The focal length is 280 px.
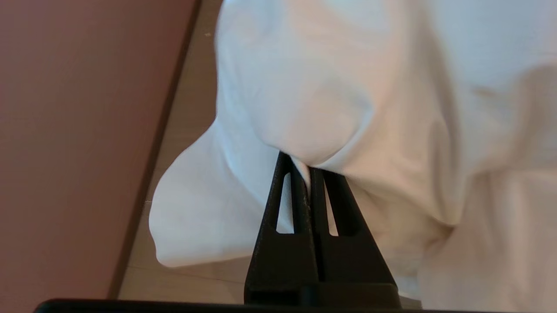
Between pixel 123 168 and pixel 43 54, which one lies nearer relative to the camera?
pixel 43 54

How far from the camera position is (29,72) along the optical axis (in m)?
0.784

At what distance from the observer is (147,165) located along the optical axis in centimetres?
120.5

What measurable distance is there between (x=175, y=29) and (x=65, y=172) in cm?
89.6

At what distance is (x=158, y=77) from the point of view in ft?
4.218

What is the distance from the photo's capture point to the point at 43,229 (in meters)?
0.806

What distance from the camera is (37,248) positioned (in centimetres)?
79.0

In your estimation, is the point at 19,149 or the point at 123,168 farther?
the point at 123,168

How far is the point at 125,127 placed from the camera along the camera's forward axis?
3.610 feet

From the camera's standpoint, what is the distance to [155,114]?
49.55 inches

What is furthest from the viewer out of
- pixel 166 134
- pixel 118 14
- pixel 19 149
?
pixel 166 134

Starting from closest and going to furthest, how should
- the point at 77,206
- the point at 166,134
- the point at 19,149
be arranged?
the point at 19,149 < the point at 77,206 < the point at 166,134

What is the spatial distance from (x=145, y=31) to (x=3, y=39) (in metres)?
0.555

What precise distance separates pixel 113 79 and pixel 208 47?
1.894 ft

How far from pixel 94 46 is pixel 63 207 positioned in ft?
1.840

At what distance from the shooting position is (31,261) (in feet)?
2.548

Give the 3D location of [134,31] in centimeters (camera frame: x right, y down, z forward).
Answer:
(-60.7, -53.6, 115.3)

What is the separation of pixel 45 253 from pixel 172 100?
81.5 centimetres

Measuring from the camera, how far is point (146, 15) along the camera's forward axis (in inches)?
48.23

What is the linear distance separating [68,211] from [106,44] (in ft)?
1.987

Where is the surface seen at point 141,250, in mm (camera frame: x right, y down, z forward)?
(-546, 350, 1093)

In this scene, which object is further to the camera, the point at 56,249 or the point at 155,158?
the point at 155,158

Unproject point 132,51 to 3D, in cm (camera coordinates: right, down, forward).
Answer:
(-60.9, -45.1, 114.5)
